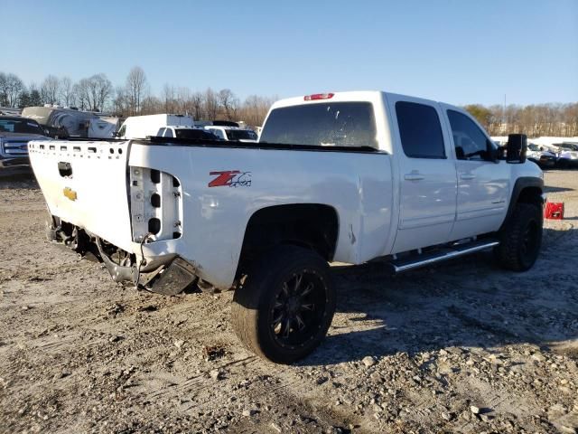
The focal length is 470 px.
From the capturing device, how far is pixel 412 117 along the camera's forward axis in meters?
4.69

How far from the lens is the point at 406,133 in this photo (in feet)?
14.9

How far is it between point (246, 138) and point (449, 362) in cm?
1689

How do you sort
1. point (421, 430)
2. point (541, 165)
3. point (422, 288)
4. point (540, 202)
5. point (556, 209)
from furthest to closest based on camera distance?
point (541, 165), point (556, 209), point (540, 202), point (422, 288), point (421, 430)

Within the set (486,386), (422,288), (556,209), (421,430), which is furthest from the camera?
(556,209)

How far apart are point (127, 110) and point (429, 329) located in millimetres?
72129

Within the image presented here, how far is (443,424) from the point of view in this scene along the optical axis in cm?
291

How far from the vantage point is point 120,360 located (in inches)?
141

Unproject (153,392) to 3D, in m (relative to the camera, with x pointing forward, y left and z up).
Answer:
(3.15, 0.90, -1.17)

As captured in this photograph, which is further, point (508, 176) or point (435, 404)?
point (508, 176)

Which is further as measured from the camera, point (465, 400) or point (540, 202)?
point (540, 202)

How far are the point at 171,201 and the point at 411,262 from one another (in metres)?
2.56

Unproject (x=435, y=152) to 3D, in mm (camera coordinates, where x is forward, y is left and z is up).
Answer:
(4836, -1499, 660)

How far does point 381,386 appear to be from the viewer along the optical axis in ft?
10.9

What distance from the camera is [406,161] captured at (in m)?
4.35

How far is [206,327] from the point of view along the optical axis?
4.23m

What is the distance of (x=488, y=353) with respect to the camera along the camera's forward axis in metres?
3.88

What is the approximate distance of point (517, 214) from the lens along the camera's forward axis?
243 inches

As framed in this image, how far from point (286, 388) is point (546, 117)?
279ft

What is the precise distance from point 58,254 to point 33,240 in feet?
3.97

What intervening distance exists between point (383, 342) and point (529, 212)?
346 cm

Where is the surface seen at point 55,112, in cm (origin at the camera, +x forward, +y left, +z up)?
(2841, 1401, 626)

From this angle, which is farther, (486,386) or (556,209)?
(556,209)
